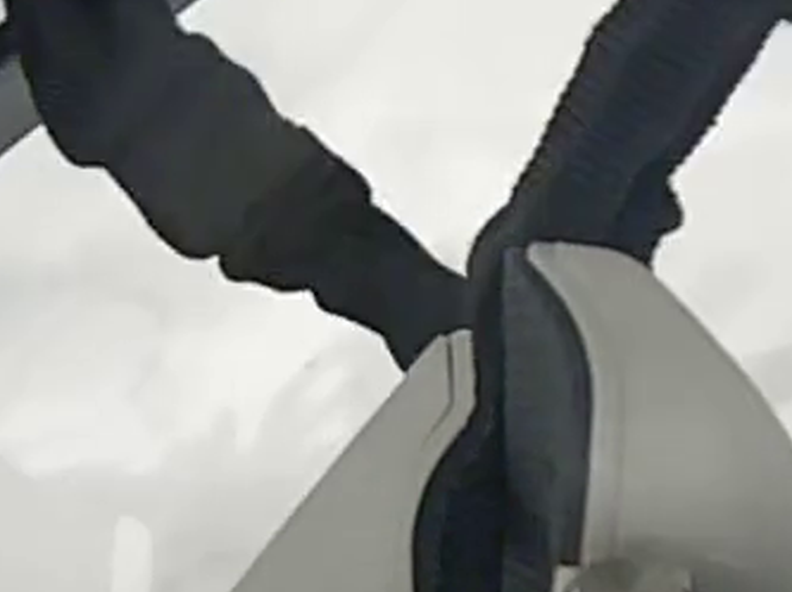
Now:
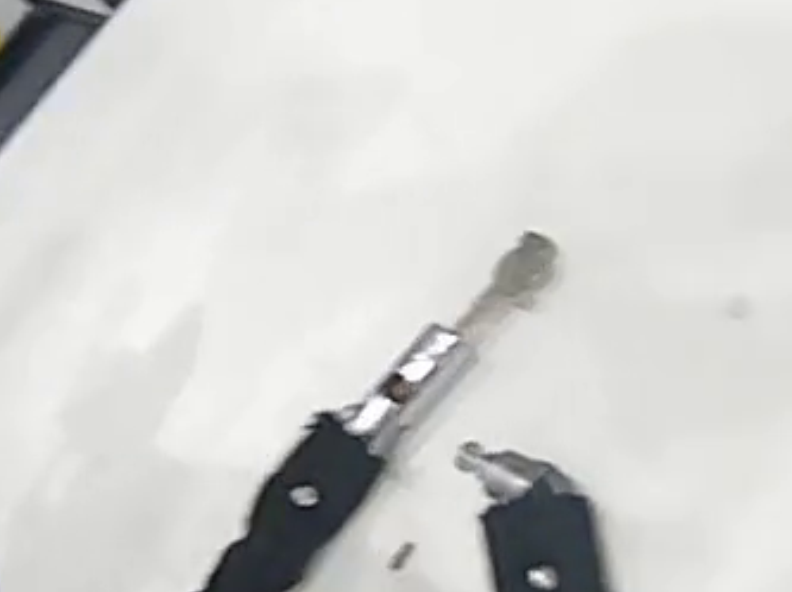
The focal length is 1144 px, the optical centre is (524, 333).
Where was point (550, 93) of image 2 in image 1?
out of view
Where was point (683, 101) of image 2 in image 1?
out of view
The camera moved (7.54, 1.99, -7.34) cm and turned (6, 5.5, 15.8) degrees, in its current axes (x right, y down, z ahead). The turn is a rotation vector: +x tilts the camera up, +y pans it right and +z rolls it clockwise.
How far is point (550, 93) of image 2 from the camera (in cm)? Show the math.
Match in image 1: out of view, so can't triangulate
Depth by eye: about 46.7 cm
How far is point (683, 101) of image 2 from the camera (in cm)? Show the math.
Match in image 1: out of view, so can't triangulate
Depth by eye: about 42.5 cm
